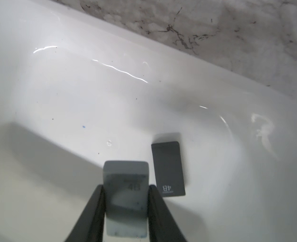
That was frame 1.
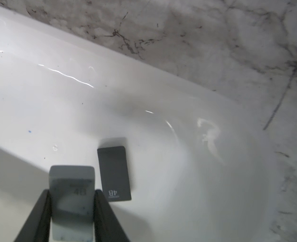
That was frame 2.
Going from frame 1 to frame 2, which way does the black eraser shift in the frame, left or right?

left

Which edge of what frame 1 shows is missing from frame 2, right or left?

left

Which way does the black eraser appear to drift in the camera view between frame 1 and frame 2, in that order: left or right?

left

